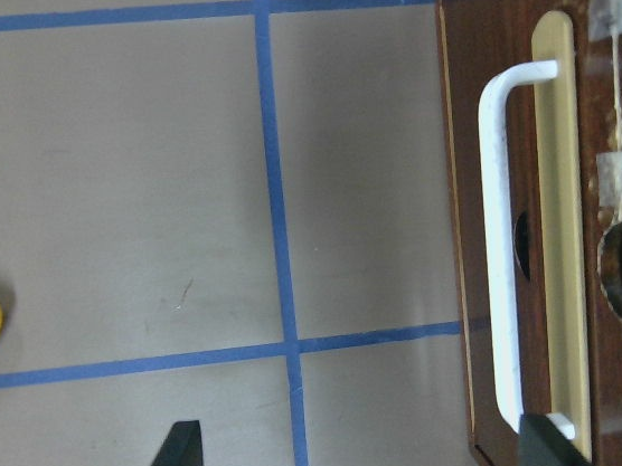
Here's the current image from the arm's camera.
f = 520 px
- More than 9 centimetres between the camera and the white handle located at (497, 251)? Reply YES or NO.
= YES
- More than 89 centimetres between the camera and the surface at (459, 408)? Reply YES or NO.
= NO
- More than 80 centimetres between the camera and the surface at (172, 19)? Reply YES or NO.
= NO
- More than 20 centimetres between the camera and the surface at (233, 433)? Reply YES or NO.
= YES
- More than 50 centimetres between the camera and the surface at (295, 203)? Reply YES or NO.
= NO
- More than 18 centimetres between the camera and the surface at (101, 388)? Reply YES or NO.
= YES
